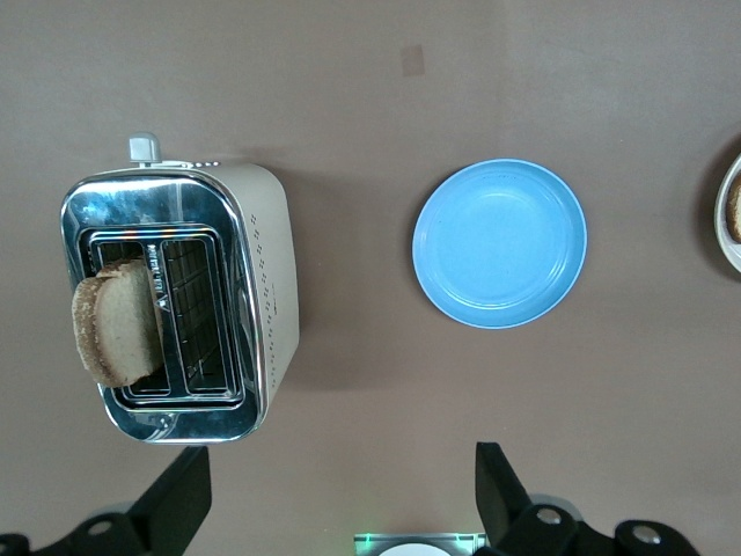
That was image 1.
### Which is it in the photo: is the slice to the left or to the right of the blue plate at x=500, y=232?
left

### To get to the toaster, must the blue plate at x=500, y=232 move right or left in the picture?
left

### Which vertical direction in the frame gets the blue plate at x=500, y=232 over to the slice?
down

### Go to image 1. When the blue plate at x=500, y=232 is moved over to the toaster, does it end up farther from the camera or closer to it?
closer

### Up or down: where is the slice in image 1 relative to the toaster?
down

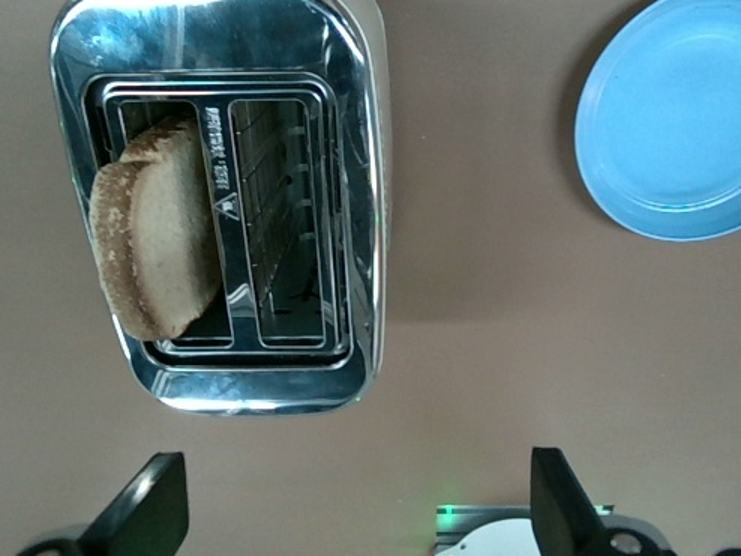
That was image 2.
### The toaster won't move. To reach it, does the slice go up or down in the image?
up

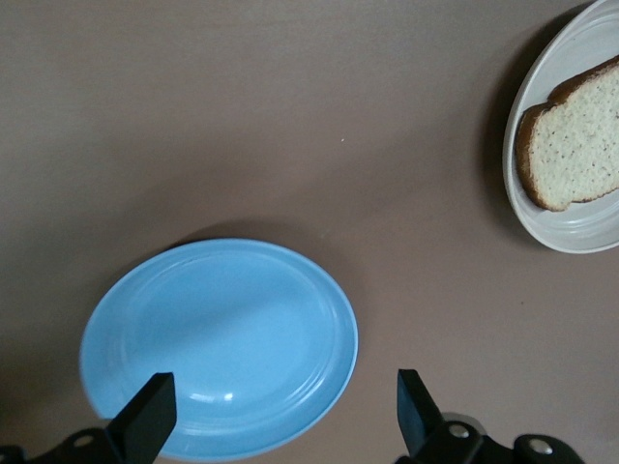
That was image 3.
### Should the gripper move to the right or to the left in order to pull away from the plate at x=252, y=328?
right

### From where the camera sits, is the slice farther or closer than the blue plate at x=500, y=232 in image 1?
closer

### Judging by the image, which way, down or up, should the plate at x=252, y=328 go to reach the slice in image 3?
up

